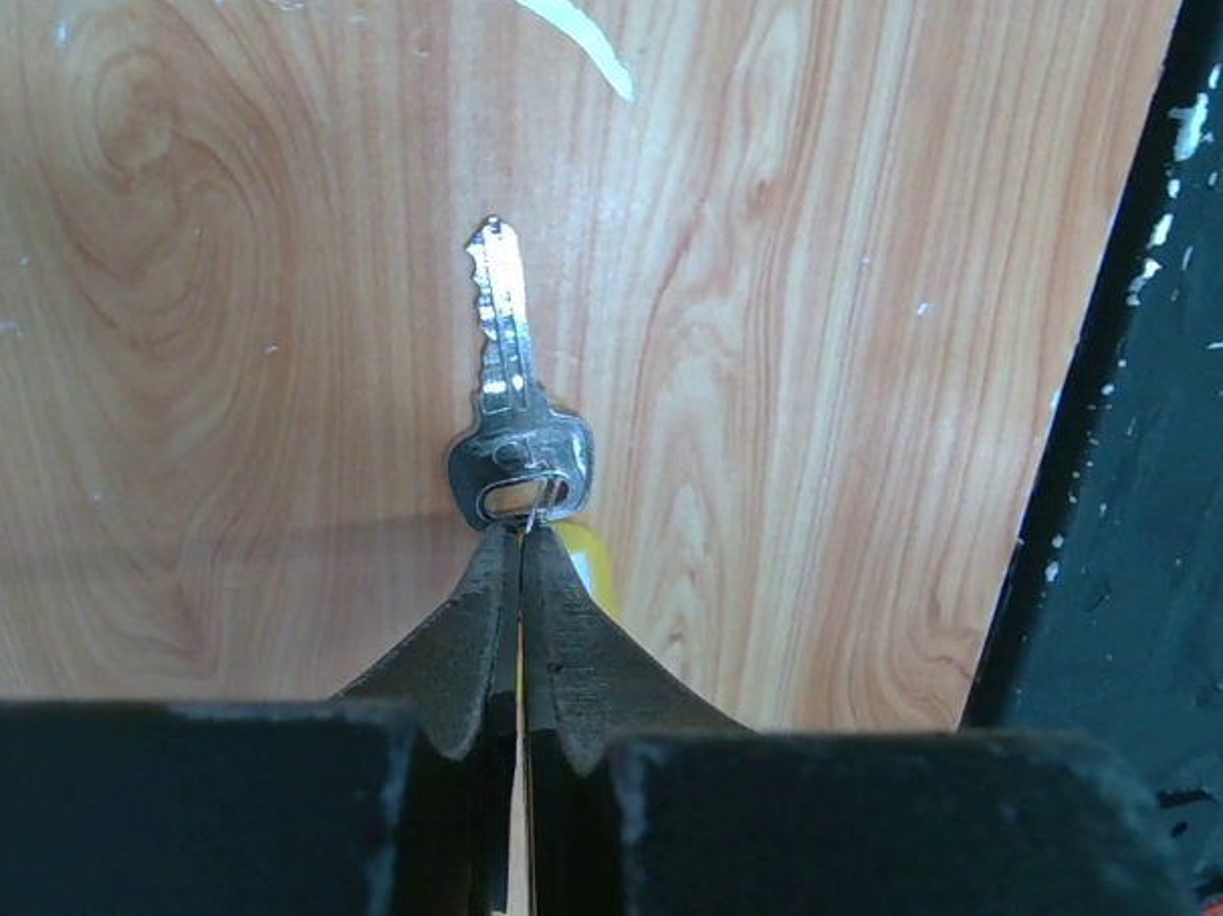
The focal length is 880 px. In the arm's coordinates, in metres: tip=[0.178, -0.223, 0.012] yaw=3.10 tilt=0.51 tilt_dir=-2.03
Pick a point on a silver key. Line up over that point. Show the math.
Silver key: at (517, 463)
Going straight down, the gripper lands at: (514, 523)
Error right in the image: about 0.000 m
Error up in the image: about 0.013 m
Image right, in the arm's axes = (cos(yaw), sin(yaw)) = (cos(3.10), sin(3.10)) = (-0.999, 0.042)
Image up, in the arm's axes = (-sin(yaw), cos(yaw)) = (-0.042, -0.999)
Move = error right * image right + error up * image up = 0.000 * (-0.999, 0.042) + 0.013 * (-0.042, -0.999) = (-0.001, -0.013) m
Target = tip + move = (0.178, -0.223) + (-0.001, -0.013) = (0.177, -0.236) m
Length of the move = sqrt((-0.001)^2 + (-0.013)^2) = 0.013 m
Lined up to begin with (within 0.02 m)? 0.013 < 0.02, so yes
